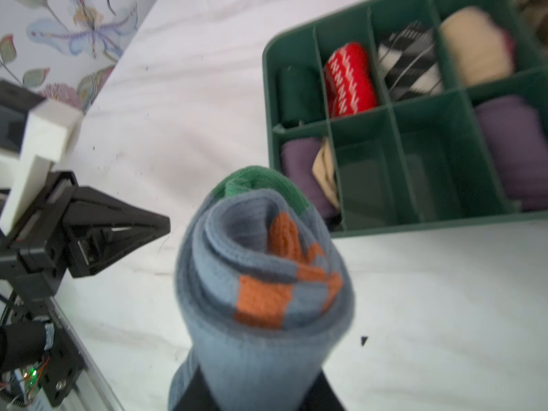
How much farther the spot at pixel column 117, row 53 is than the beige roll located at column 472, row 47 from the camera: 31.0 cm.
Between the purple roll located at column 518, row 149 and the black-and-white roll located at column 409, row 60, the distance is 12.1 cm.
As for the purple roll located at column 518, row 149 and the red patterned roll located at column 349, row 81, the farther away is the red patterned roll.
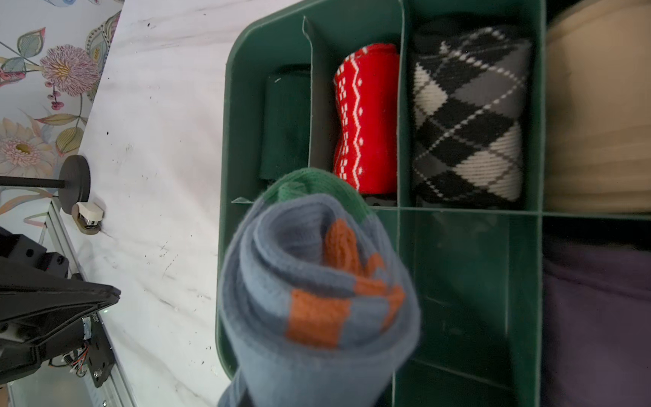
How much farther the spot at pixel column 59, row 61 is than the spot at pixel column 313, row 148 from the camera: 27.7 cm.
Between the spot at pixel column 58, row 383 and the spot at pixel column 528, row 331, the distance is 82.0 cm.
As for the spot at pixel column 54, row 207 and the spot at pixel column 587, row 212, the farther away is the spot at pixel column 54, row 207.
